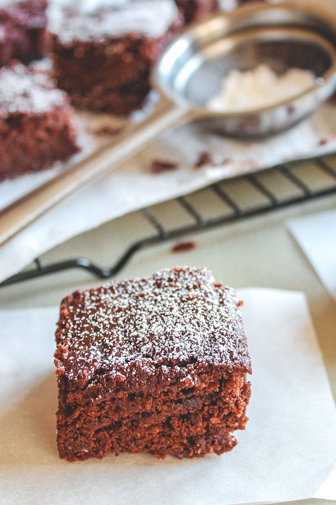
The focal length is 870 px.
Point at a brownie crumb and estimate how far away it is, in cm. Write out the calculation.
Pixel: (105, 131)
Endpoints: (90, 132), (122, 129)
Span in the image = √((122 - 90)² + (132 - 129)²) = 32 px
True span ≈ 1.3 cm
Depth = focal length × true span / span in the image = 870 × 1.3 / 32 = 35.3 cm
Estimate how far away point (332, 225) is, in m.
0.324
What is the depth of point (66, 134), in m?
0.351
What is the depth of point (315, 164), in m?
0.365
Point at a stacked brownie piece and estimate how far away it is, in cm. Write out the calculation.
Pixel: (151, 367)
Endpoints: (58, 412), (242, 325)
Span in the image = √((242 - 58)² + (412 - 325)²) = 204 px
True span ≈ 5.8 cm
Depth = focal length × true span / span in the image = 870 × 5.8 / 204 = 24.7 cm
